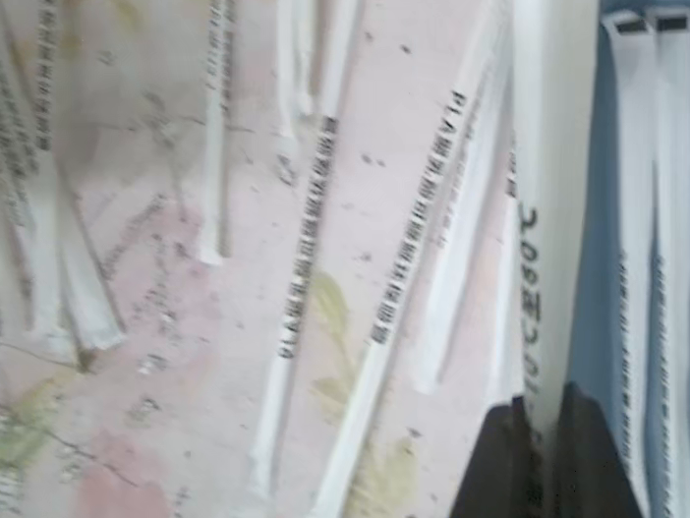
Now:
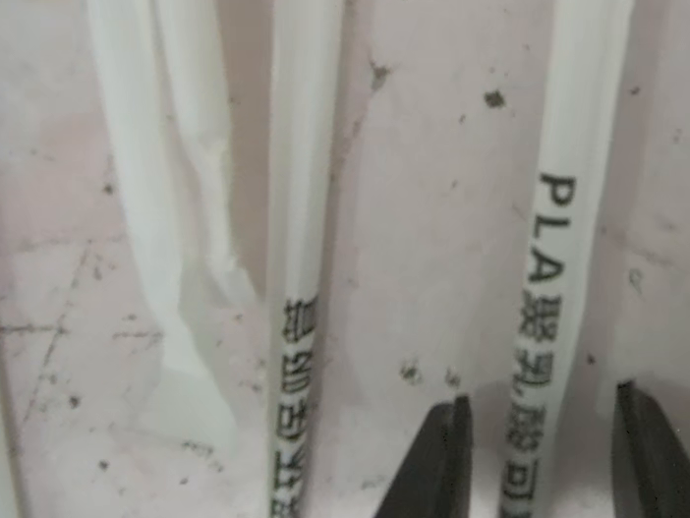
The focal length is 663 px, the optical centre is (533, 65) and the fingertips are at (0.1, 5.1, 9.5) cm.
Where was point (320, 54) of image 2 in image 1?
[349, 27]
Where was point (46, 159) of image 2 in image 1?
[255, 60]
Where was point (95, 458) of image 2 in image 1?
[251, 186]
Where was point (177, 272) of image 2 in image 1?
[290, 108]
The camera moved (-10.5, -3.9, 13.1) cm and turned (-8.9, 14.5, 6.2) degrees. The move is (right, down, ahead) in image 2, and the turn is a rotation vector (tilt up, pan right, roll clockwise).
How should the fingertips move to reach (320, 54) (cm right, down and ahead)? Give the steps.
In image 1: (349, 27)
Lens distortion: small
Corrected for the turn = (349, 27) rotated by (8.9, -14.5, -6.2) degrees = (134, -56)
Shift in x = 134 - 320 = -186 px
Pixels from centre = 134 - 533 = -399 px
Depth = (focal length * move right - pixels from centre * move ahead) / shift = (663 * (-10.5) - (-399) * 13.1) / (-186) = (-6961.5 - (-5226.9)) / (-186) = -1734.6 / (-186) = 9.3 cm
Right of the camera = (x - centre x) * depth / focal length = (320 - 533) * 9.3 / 663 = -3.0 cm
Down from the camera = (y - centre y) * depth / focal length = (54 - 65) * 9.3 / 663 = -0.2 cm
From the fingertips = (right, down, depth) - fingertips = (-3.0, -0.2, 9.3) - (0.1, 5.1, 9.5) = (-3.1, -5.3, -0.2) cm
Would the fingertips close on that exact spot? no
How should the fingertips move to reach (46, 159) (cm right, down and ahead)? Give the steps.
In image 1: (255, 60)
Lens distortion: small
Corrected for the turn = (255, 60) rotated by (8.9, -14.5, -6.2) degrees = (20, -8)
Shift in y = -8 - 159 = -167 px
Pixels from centre = -8 - 65 = -73 px
Depth = (focal length * move down - pixels from centre * move ahead) / shift = (663 * (-3.9) - (-73) * 13.1) / (-167) = (-2585.7 - (-956.3)) / (-167) = -1629.4 / (-167) = 9.8 cm
Right of the camera = (x - centre x) * depth / focal length = (46 - 533) * 9.8 / 663 = -7.2 cm
Down from the camera = (y - centre y) * depth / focal length = (159 - 65) * 9.8 / 663 = 1.4 cm
From the fingertips = (right, down, depth) - fingertips = (-7.2, 1.4, 9.8) - (0.1, 5.1, 9.5) = (-7.3, -3.7, 0.3) cm
Would the fingertips close on that exact spot? no
